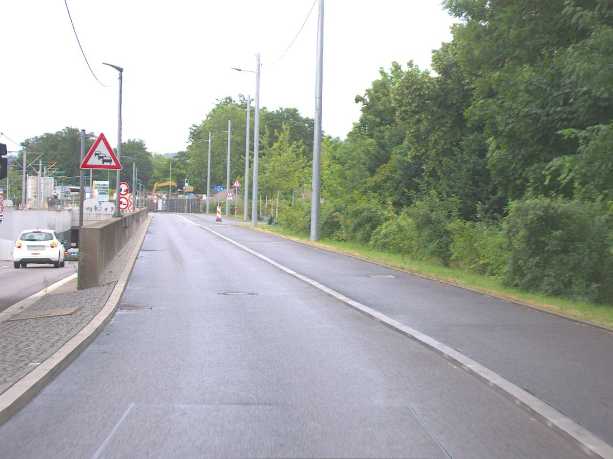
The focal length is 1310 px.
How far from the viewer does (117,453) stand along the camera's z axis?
8.39 m

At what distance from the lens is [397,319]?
1804 centimetres

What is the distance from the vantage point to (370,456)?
328 inches

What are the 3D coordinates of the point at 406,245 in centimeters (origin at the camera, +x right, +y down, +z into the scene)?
(320, 52, 4199)

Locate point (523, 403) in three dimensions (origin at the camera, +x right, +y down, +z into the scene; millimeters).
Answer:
(1695, 1355, 10255)

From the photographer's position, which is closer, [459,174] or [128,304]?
[128,304]

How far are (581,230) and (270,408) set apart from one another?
43.4 feet

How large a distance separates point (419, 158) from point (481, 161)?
11170mm

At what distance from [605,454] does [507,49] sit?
1053 inches

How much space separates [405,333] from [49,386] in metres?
6.22

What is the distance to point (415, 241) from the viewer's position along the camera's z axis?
1571 inches

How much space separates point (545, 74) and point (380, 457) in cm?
2576

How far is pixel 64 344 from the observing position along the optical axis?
14.2m

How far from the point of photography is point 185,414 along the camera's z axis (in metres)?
9.91

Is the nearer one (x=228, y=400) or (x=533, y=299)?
(x=228, y=400)

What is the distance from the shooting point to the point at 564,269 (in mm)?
22543

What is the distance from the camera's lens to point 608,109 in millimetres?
26552

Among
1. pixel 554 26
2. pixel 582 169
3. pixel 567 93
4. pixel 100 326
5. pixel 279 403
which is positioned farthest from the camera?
pixel 554 26

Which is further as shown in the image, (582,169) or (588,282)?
(582,169)

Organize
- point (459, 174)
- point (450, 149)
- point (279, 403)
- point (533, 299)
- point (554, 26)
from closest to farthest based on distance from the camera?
point (279, 403) → point (533, 299) → point (554, 26) → point (459, 174) → point (450, 149)

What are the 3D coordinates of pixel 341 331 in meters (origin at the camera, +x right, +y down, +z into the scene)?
(0.45, 1.30, 16.84)

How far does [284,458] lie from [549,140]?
21.1 metres

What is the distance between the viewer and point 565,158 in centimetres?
2923
